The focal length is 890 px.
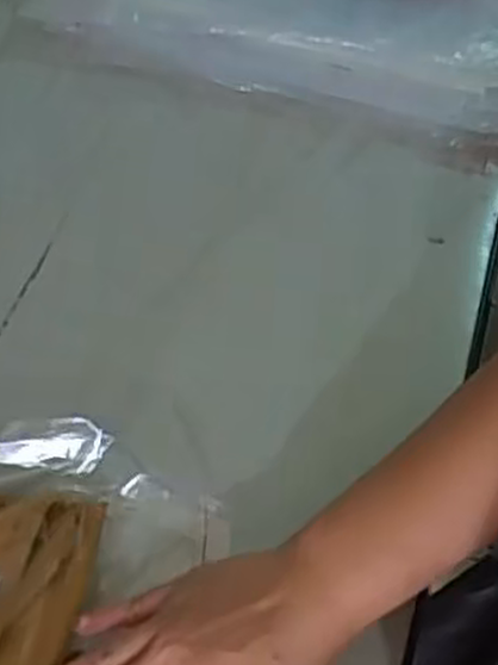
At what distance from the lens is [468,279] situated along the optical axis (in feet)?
1.97

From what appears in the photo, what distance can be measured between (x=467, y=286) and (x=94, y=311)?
0.815ft

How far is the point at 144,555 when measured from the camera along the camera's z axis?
0.53 m

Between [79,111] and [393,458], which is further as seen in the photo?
[79,111]

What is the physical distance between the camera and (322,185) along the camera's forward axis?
0.65 metres

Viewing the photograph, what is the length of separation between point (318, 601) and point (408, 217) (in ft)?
0.97

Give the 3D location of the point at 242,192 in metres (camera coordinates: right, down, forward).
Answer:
(-0.005, -0.103, 0.648)

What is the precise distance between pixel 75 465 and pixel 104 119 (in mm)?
275

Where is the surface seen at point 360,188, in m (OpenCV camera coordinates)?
(0.082, -0.106, 0.648)

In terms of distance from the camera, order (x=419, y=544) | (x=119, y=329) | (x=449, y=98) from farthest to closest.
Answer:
(x=449, y=98) > (x=119, y=329) > (x=419, y=544)

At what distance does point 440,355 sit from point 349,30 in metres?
0.27

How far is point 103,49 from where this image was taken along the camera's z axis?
2.226ft

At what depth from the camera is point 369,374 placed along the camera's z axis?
0.56 m

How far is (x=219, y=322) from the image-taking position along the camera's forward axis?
23.37 inches

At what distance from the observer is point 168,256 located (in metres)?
0.62

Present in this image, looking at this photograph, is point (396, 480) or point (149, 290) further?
point (149, 290)

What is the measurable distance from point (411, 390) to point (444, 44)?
281 mm

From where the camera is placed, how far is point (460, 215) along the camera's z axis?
632mm

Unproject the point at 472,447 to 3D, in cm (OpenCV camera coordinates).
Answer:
(10.4, 5.2, 41.7)

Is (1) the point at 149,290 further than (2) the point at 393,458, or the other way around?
(1) the point at 149,290

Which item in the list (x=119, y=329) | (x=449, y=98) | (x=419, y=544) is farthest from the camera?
(x=449, y=98)

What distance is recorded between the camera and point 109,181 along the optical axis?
0.65 metres

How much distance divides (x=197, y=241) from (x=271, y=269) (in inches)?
2.30
